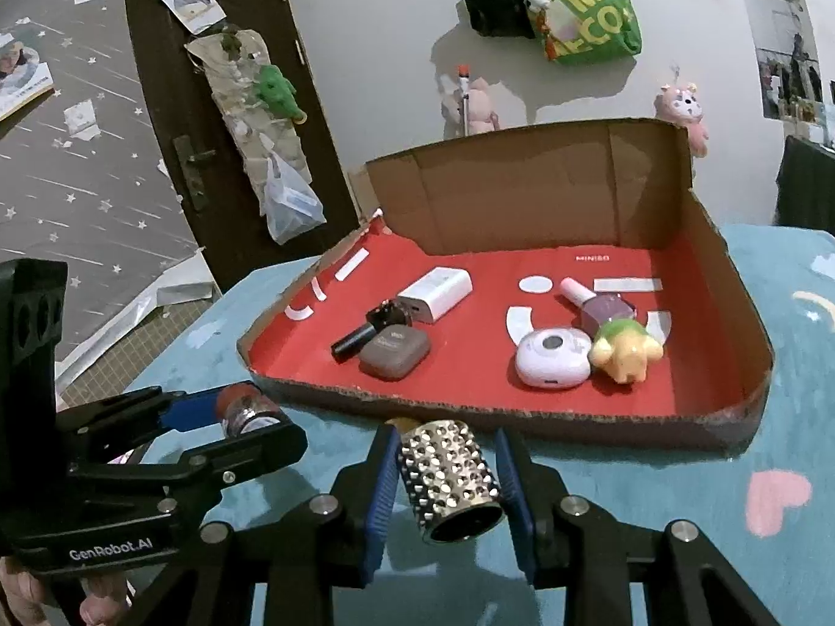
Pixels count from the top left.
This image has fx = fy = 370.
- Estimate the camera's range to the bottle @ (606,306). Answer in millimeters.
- 257mm
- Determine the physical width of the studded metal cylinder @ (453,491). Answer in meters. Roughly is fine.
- 0.02m
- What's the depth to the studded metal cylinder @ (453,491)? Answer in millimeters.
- 91mm
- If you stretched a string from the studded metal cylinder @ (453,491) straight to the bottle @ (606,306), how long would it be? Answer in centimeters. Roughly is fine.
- 21cm
